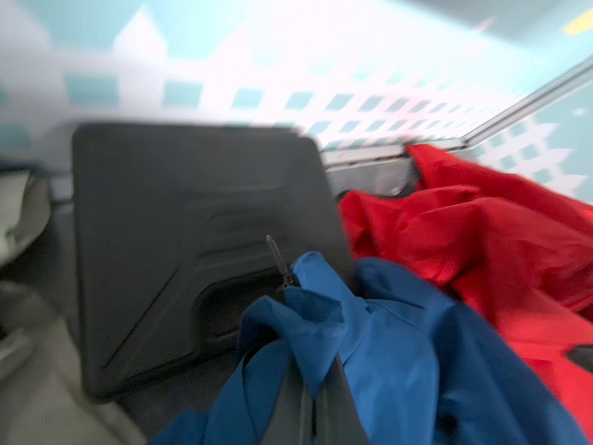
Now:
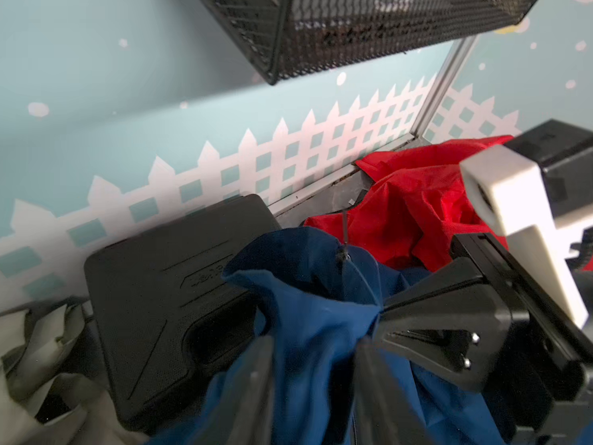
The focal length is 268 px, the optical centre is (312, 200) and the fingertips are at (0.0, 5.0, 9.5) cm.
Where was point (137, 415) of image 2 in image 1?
[112, 392]
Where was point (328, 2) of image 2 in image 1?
out of view
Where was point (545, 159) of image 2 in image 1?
out of view
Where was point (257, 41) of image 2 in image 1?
out of view
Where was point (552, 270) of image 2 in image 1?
out of view
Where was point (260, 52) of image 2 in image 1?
out of view
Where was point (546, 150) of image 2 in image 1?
out of view
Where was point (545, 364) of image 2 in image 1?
out of view
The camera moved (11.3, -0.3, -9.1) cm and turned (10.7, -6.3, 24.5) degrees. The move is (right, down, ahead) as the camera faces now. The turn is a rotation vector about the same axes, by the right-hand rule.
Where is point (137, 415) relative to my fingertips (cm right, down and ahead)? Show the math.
In image 1: (112, 392)
Lens distortion: small
With the camera's turn undone = (112, 392) rotated by (-10.7, 6.3, -24.5) degrees = (238, 538)
Parallax in y = 538 - 415 = 123 px
Pixels from centre = 538 - 200 = 338 px
Depth = (focal length * move down - pixels from centre * move ahead) / parallax = (268 * (-0.3) - 338 * (-9.1)) / 123 = (-80.4 - (-3075.8)) / 123 = 2995.4 / 123 = 24.4 cm
Right of the camera ≈ -16.0 cm
Down from the camera ≈ 18.3 cm
Offset = (right, down, depth) - fingertips = (-16.0, 18.3, 24.4) - (0.0, 5.0, 9.5) = (-16.0, 13.3, 14.9) cm
Between the fingers? no
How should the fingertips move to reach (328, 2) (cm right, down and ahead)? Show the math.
In image 1: out of view, so can't triangulate
Estimated depth ≈ 12.1 cm
Right of the camera ≈ 0.7 cm
Down from the camera ≈ -8.4 cm
Offset = (right, down, depth) - fingertips = (0.7, -8.4, 12.1) - (0.0, 5.0, 9.5) = (0.7, -13.4, 2.6) cm
Between the fingers? no
